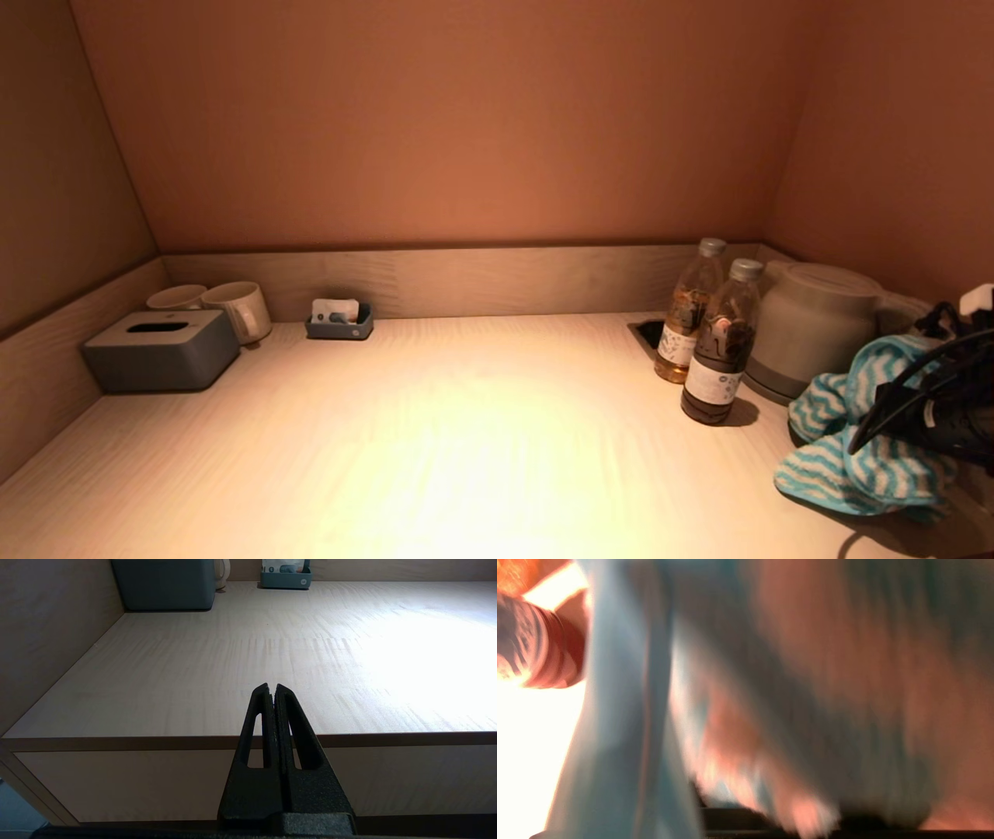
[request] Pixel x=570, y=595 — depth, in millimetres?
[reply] I'd estimate 227 mm.
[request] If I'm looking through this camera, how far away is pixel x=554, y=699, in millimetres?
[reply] It's roughly 229 mm from the lens.
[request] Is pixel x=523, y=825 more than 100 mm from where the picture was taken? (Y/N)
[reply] Y
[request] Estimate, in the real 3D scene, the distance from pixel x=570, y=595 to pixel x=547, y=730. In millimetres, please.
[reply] Roughly 125 mm in a straight line.
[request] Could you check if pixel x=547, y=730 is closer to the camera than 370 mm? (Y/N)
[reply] Y
